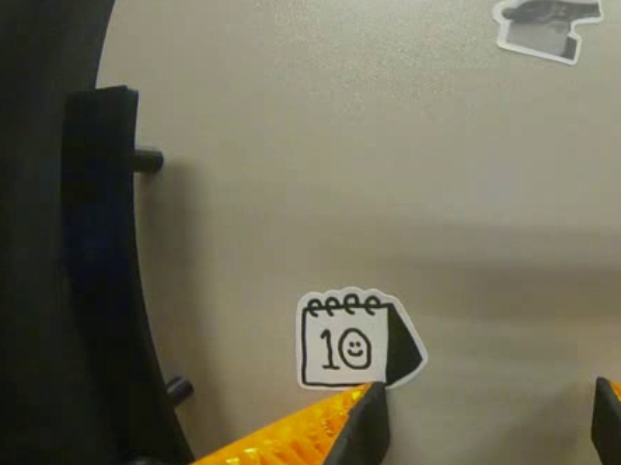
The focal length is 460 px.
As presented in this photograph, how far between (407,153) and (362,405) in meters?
0.10

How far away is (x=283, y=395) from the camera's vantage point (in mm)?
169

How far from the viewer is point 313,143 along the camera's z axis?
15.7cm

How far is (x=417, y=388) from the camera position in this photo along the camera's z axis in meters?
0.15

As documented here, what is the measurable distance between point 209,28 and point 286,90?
52mm

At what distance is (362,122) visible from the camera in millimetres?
151

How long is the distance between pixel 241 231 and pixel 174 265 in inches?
1.42

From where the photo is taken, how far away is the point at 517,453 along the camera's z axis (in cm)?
14.3

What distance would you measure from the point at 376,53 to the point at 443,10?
31 mm

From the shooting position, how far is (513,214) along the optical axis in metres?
0.14

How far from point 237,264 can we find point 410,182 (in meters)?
0.07

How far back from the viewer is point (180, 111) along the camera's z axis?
17.4cm

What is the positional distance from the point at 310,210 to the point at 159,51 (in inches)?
4.23

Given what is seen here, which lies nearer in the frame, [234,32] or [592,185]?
[592,185]

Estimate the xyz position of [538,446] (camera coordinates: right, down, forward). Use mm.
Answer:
(78, 97, 140)

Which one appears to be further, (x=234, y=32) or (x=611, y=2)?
(x=234, y=32)

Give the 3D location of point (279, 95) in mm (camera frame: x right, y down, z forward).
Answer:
(-14, -55, 160)

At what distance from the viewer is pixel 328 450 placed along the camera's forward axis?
0.376 feet

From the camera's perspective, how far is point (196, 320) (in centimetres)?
17.8

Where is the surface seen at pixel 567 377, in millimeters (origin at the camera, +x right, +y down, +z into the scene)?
(87, 62, 135)
